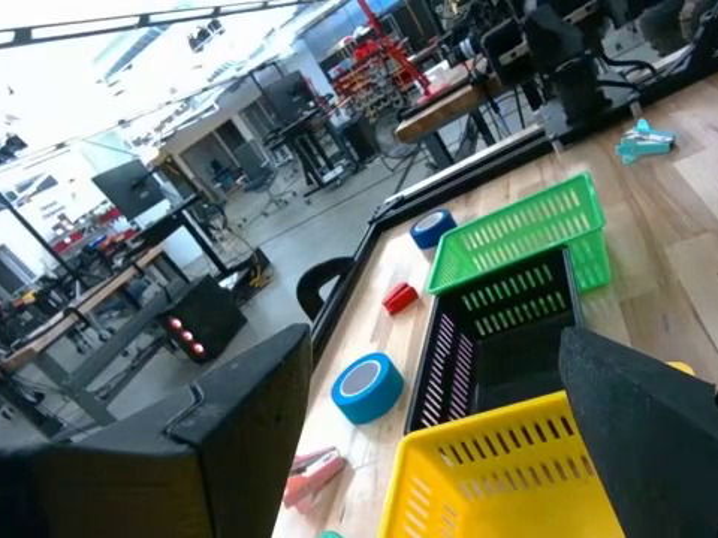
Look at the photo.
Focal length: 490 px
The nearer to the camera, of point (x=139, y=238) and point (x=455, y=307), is point (x=455, y=307).
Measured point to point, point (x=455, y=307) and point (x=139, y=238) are 3.63 meters apart.
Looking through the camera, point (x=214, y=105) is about 4.57 meters away.
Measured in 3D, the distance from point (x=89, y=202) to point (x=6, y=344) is 1.33 meters.
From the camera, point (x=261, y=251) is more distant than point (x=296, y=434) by 4.22 meters.
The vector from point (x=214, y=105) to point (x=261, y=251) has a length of 1.46 meters.
